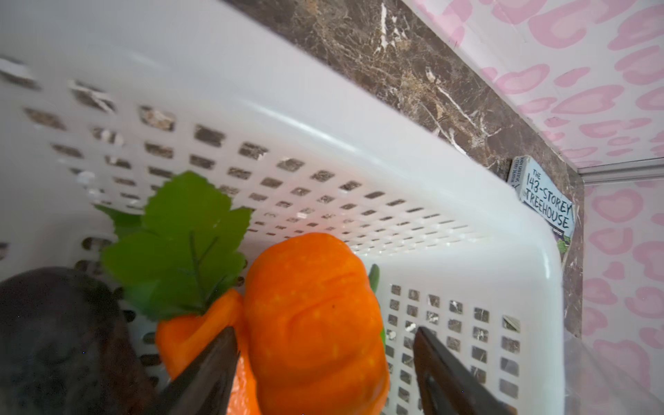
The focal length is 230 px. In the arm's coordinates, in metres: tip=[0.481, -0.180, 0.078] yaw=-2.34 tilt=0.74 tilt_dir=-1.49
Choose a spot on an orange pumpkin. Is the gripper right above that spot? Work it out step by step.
Orange pumpkin: at (312, 305)
Going straight down, the gripper lands at: (321, 341)
Error right in the image ≈ -0.007 m
Error up in the image ≈ 0.016 m
Image right, in the arm's axes = (cos(yaw), sin(yaw)) = (cos(-2.34), sin(-2.34)) = (-0.696, -0.718)
Image up, in the arm's axes = (-sin(yaw), cos(yaw)) = (0.718, -0.696)
Move = error right × image right + error up × image up = -0.007 × (-0.696, -0.718) + 0.016 × (0.718, -0.696) = (0.016, -0.006) m
New position = tip + move = (0.481, -0.180) + (0.016, -0.006) = (0.497, -0.186) m
Distance to move = √(0.016² + (-0.006)²) = 0.017 m
Lined up (within 0.02 m)? 0.017 < 0.02, so yes
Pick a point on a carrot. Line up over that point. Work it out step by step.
Carrot: at (194, 334)
Going straight down, the gripper lands at: (321, 341)
Error right in the image ≈ -0.045 m
Error up in the image ≈ 0.008 m
Image right, in the arm's axes = (cos(yaw), sin(yaw)) = (cos(-2.34), sin(-2.34)) = (-0.696, -0.718)
Image up, in the arm's axes = (-sin(yaw), cos(yaw)) = (0.718, -0.696)
Move = error right × image right + error up × image up = -0.045 × (-0.696, -0.718) + 0.008 × (0.718, -0.696) = (0.037, 0.027) m
New position = tip + move = (0.481, -0.180) + (0.037, 0.027) = (0.518, -0.153) m
Distance to move = √(0.037² + 0.027²) = 0.046 m
Lined up to begin with (within 0.02 m)? 0.046 ≥ 0.02, so no
